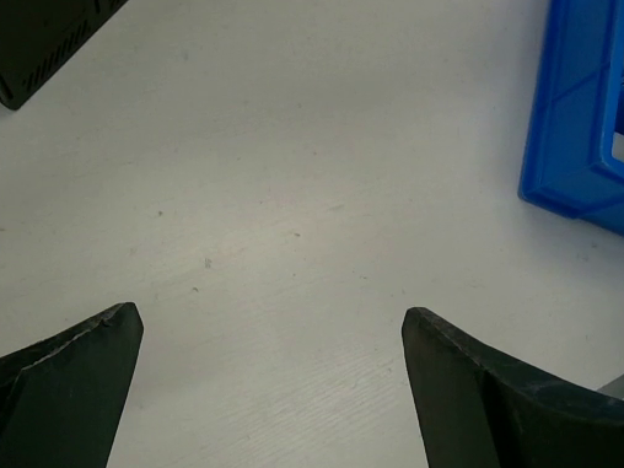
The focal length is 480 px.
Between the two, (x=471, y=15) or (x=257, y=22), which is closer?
(x=257, y=22)

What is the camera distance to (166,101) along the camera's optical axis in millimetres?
336

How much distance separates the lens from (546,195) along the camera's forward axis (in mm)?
402

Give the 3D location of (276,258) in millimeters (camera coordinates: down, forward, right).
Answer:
(17, 335, -25)

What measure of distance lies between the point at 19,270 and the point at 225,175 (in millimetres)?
144

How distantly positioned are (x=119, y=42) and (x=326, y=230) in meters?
0.195

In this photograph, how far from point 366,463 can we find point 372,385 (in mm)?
53

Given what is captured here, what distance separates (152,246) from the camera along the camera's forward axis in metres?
0.310

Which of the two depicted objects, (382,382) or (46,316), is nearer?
(46,316)

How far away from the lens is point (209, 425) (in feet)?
0.967

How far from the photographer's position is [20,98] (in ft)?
0.973

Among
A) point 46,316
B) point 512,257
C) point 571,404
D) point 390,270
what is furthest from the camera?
point 512,257

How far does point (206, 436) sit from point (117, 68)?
254 mm

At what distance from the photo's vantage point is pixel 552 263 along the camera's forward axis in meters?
0.409

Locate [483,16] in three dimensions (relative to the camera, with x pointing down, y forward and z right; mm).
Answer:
(-193, 448, 152)

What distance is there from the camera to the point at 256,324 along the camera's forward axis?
1.047 feet

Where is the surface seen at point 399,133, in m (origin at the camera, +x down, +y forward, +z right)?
(-0.079, 0.391, 0.069)

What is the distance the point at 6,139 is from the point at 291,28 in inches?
8.65

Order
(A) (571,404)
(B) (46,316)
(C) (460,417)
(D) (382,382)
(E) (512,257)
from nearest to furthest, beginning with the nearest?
(A) (571,404), (C) (460,417), (B) (46,316), (D) (382,382), (E) (512,257)

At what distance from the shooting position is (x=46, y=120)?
307mm

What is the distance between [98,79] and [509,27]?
0.357m

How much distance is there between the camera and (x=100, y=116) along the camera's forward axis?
0.319 m

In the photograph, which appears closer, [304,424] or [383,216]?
[304,424]
